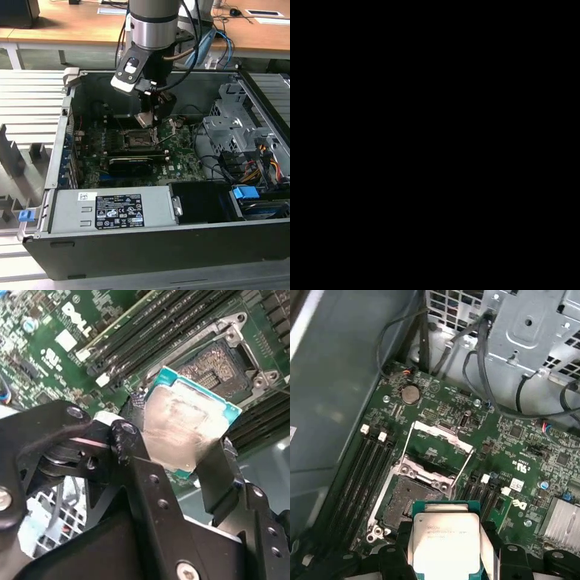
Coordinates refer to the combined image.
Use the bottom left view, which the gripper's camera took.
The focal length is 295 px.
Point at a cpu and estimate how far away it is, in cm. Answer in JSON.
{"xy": [189, 418], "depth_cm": 14.2}
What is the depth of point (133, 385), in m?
0.248
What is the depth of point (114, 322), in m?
0.213
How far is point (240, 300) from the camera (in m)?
0.209
